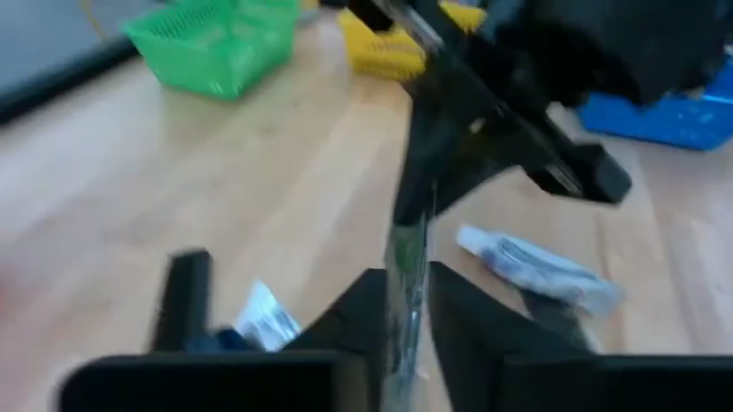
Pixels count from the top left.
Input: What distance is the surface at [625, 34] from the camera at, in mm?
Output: 125 millimetres.
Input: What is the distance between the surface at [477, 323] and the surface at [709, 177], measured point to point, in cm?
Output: 41.5 centimetres.
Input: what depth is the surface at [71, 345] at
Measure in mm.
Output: 198 millimetres.
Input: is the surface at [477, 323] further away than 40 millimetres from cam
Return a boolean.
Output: True
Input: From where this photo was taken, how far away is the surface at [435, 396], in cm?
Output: 19.5 centimetres.
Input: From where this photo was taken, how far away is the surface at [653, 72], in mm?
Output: 129 millimetres.
